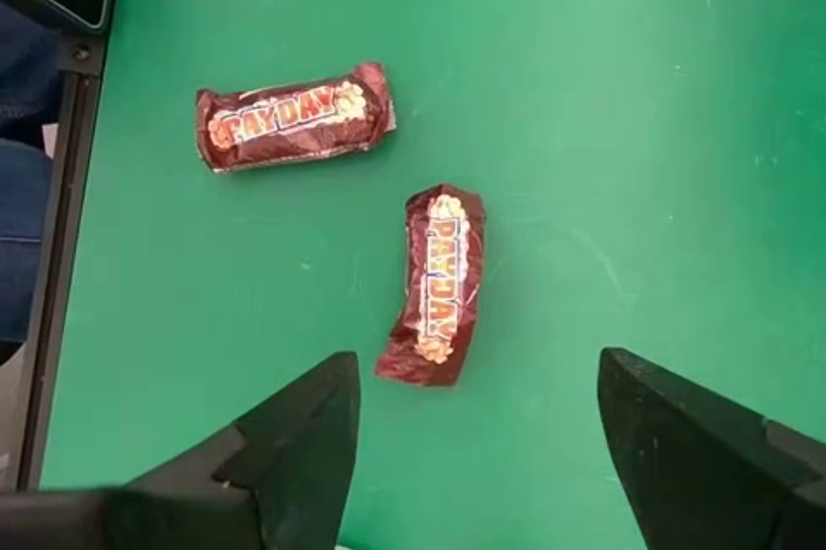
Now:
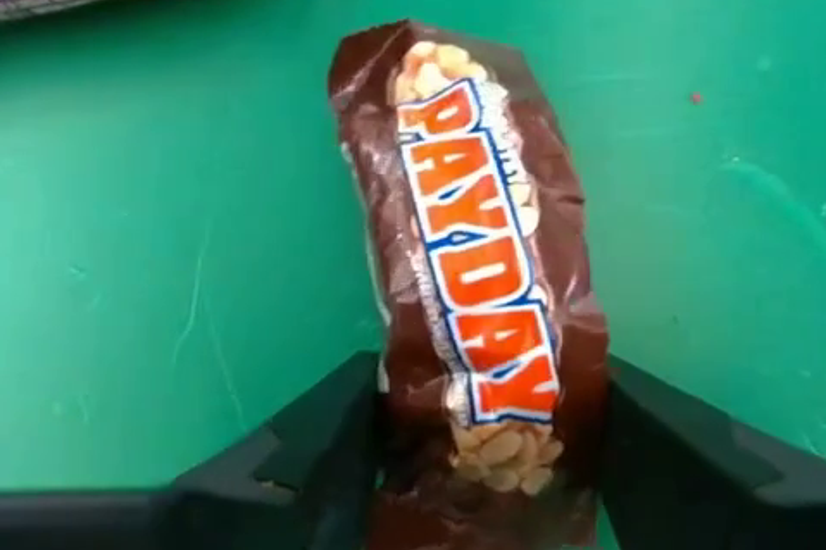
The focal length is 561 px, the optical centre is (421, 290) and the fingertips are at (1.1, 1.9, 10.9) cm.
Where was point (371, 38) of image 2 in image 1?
[425, 190]
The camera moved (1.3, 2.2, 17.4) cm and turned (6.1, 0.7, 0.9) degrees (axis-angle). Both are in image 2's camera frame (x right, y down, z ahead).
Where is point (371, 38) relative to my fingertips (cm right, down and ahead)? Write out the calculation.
Match in image 1: (425, 190)
Lens distortion: small
Corrected for the turn = (425, 190) rotated by (-6.1, -0.7, -0.9) degrees = (417, 251)
Disparity in y = 251 - 38 = 213 px
Pixels from centre = 251 - 290 = -39 px
Depth = (focal length × move down - pixels from centre × move ahead) / disparity = (561 × 2.2 - (-39) × 17.4) / 213 = (1234.2 - (-678.6)) / 213 = 1912.8 / 213 = 9.0 cm
Right of the camera = (x - centre x) × depth / focal length = (371 - 421) × 9.0 / 561 = -0.8 cm
Down from the camera = (y - centre y) × depth / focal length = (38 - 290) × 9.0 / 561 = -4.0 cm
Offset = (right, down, depth) - fingertips = (-0.8, -4.0, 9.0) - (1.1, 1.9, 10.9) = (-1.9, -5.9, -1.9) cm
Would closing now pinch that exact spot? no
